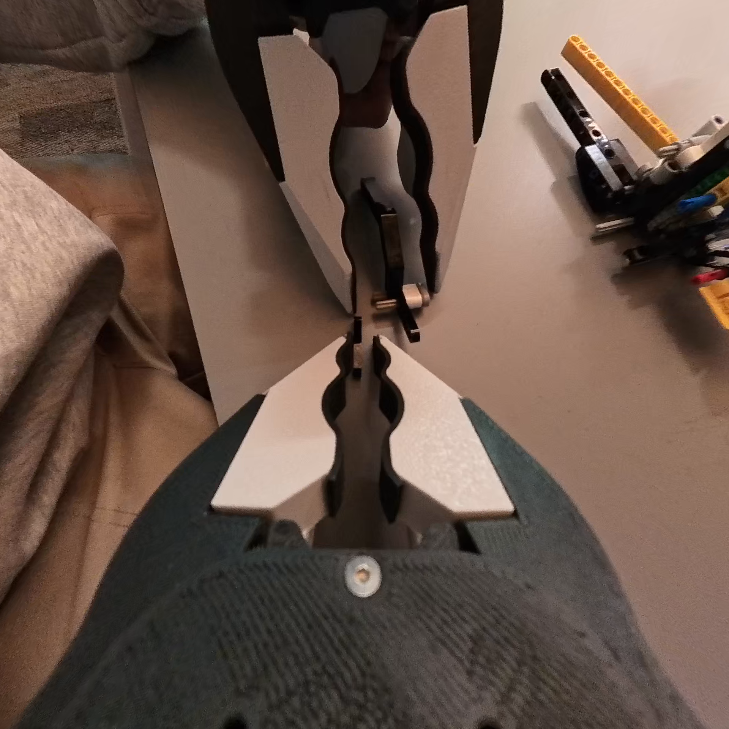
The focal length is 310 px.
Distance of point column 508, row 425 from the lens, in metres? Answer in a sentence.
Point column 508, row 425 lies at roughly 0.150 metres from the camera.

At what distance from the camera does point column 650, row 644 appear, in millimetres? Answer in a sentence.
The estimated depth of point column 650, row 644 from the camera is 127 millimetres.

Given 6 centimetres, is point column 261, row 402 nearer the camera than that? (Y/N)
N

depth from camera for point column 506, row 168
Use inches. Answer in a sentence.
The z-distance from the camera to point column 506, row 168 is 7.6 inches.

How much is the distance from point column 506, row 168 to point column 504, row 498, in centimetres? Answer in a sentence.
The 3D distance between point column 506, row 168 and point column 504, row 498 comes to 20.7 centimetres.

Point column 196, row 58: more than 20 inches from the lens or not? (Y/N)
N

